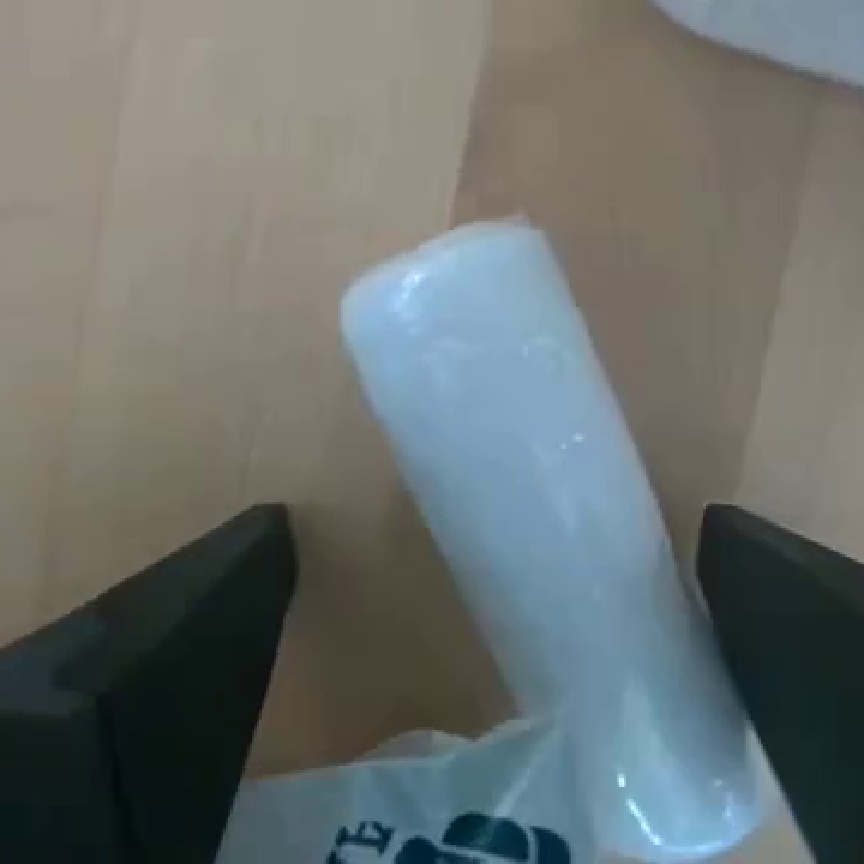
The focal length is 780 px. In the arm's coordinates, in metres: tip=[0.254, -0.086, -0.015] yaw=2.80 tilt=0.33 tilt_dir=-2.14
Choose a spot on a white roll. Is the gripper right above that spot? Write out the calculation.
White roll: at (543, 598)
Where the gripper would land: (488, 565)
Offset right in the picture ≈ 0.005 m
Offset up in the picture ≈ -0.002 m
Picture right, in the arm's axes = (cos(yaw), sin(yaw)) = (cos(2.80), sin(2.80)) = (-0.942, 0.335)
Picture up, in the arm's axes = (-sin(yaw), cos(yaw)) = (-0.335, -0.942)
Move = offset right · picture right + offset up · picture up = 0.005 · (-0.942, 0.335) + (-0.002) · (-0.335, -0.942) = (-0.004, 0.004) m
Goal = tip + move = (0.254, -0.086) + (-0.004, 0.004) = (0.250, -0.082) m
Length of the move = √((-0.004)² + 0.004²) = 0.006 m
Lined up (within 0.02 m)? 0.006 < 0.02, so yes
